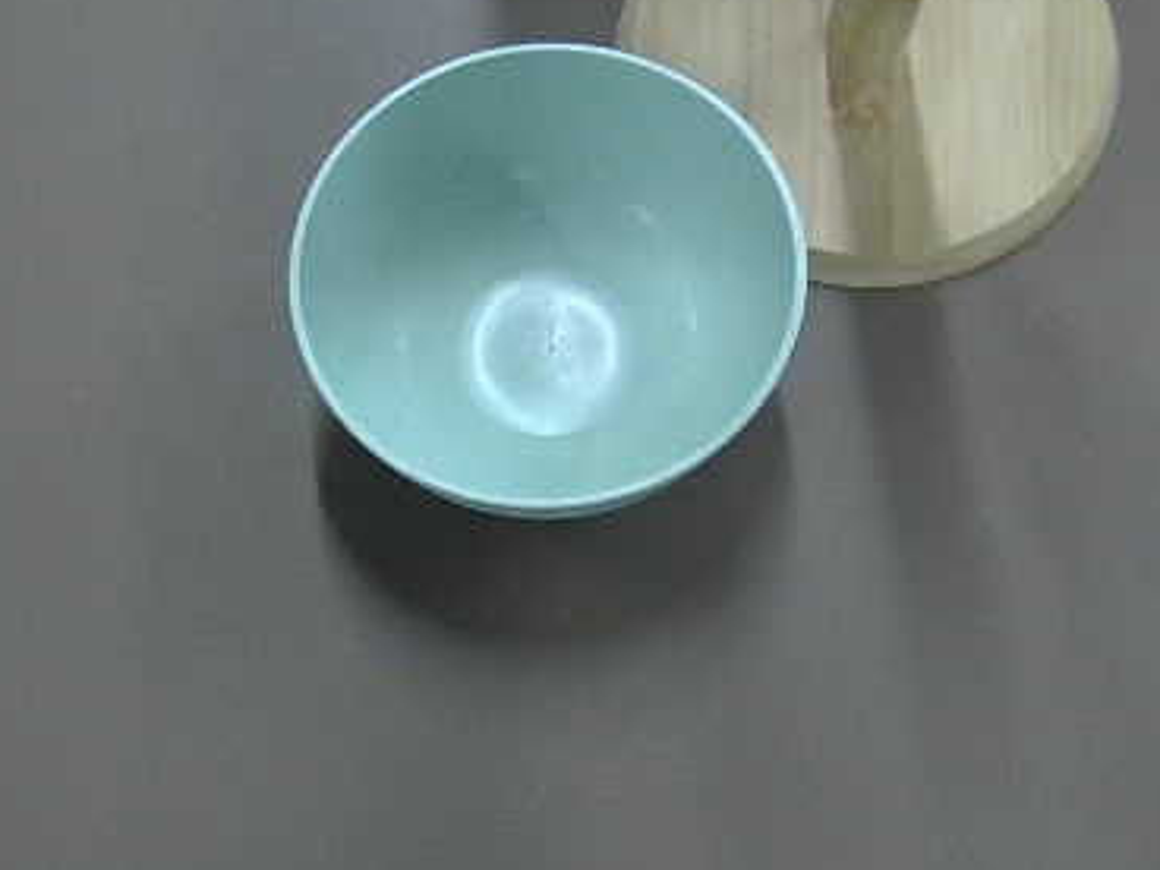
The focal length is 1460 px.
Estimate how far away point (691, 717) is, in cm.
39.7
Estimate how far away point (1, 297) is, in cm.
45.0
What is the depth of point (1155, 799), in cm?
38.2
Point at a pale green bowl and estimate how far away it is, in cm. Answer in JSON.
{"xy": [550, 256], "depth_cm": 42.5}
